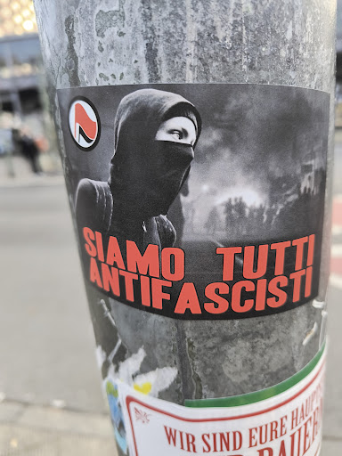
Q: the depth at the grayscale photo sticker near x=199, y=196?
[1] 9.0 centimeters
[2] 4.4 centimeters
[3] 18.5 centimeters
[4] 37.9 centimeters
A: 3
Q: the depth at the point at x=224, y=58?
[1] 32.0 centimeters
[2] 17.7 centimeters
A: 2
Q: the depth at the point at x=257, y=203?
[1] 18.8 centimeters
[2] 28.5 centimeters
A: 1
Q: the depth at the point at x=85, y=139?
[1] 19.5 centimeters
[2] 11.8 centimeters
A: 1
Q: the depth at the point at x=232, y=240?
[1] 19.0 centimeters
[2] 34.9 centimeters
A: 1
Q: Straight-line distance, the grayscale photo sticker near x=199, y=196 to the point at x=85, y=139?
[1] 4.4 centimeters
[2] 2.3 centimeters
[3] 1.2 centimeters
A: 1
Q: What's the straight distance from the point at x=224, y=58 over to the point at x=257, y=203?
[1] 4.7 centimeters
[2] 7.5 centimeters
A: 1
